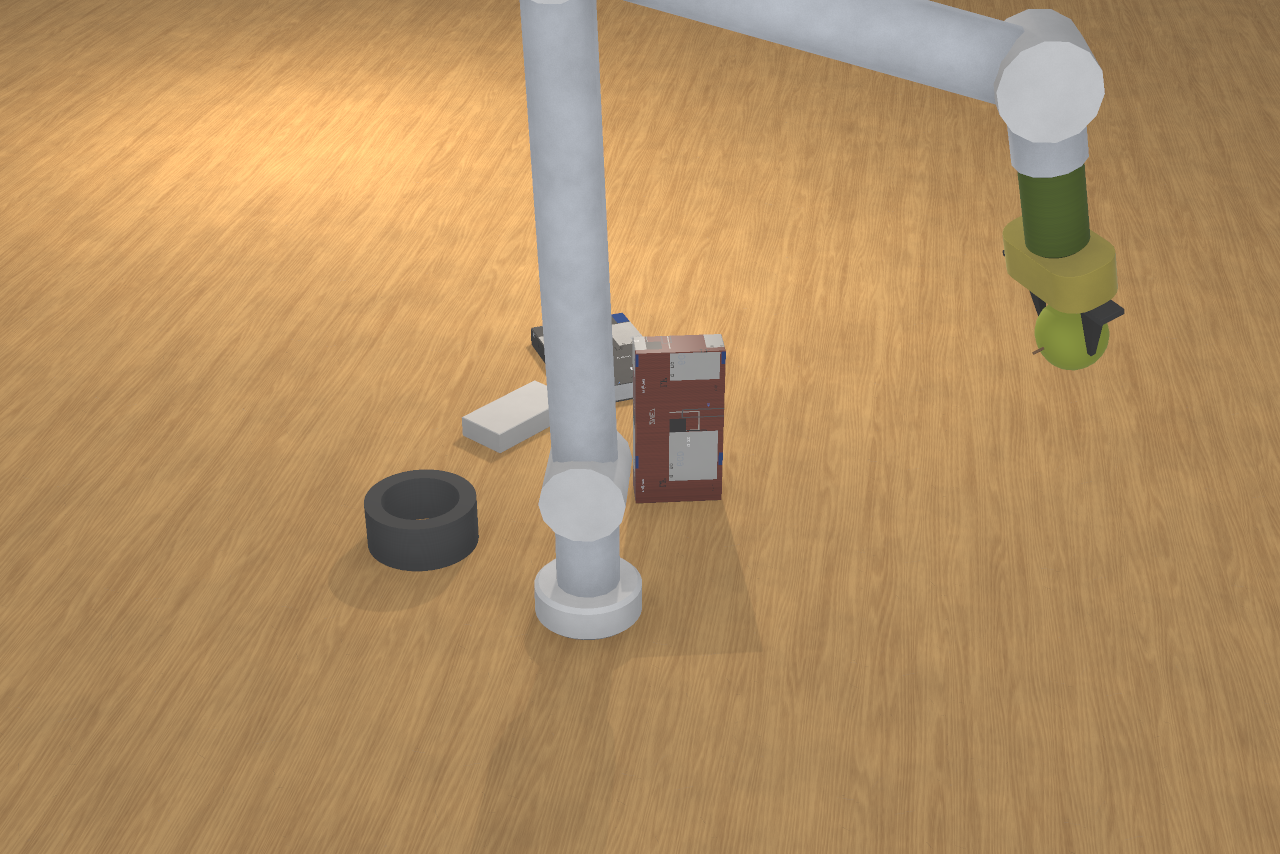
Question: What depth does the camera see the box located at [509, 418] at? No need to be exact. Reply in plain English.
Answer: Seen from the camera, the box located at [509, 418] lies at a depth of 6 feet.

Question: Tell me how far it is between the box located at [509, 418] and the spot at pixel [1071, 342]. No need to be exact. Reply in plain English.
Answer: As the crow flies, the box located at [509, 418] to the spot at pixel [1071, 342] is 2 feet.

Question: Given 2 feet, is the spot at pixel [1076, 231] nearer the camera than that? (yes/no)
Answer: no

